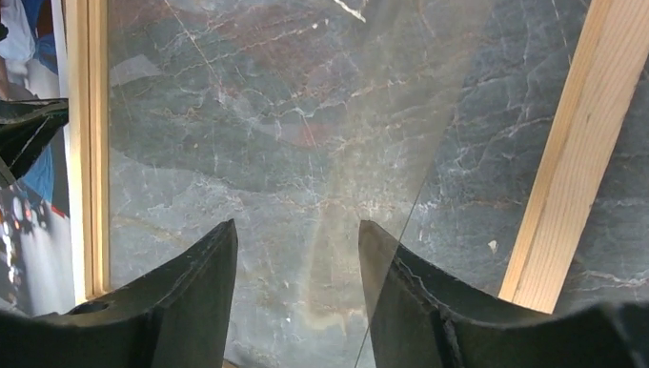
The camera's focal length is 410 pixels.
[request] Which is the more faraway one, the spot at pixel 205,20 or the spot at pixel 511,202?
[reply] the spot at pixel 205,20
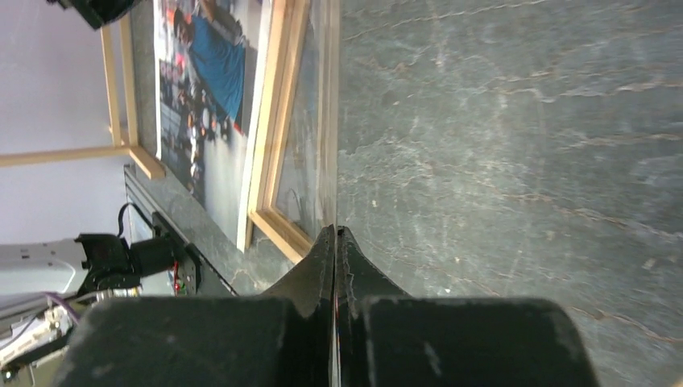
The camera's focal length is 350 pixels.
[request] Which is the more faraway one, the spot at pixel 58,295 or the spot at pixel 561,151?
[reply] the spot at pixel 58,295
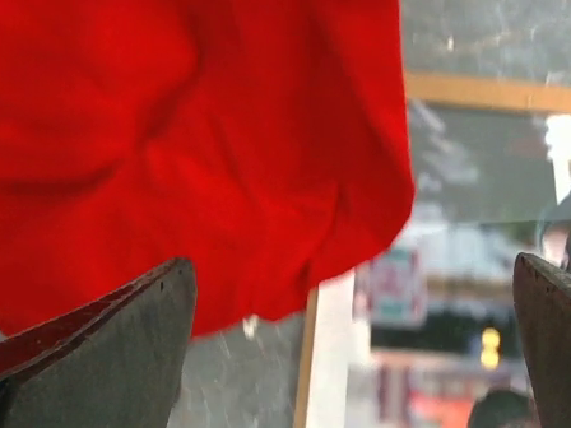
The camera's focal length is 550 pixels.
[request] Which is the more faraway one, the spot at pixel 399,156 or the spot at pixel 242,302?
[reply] the spot at pixel 242,302
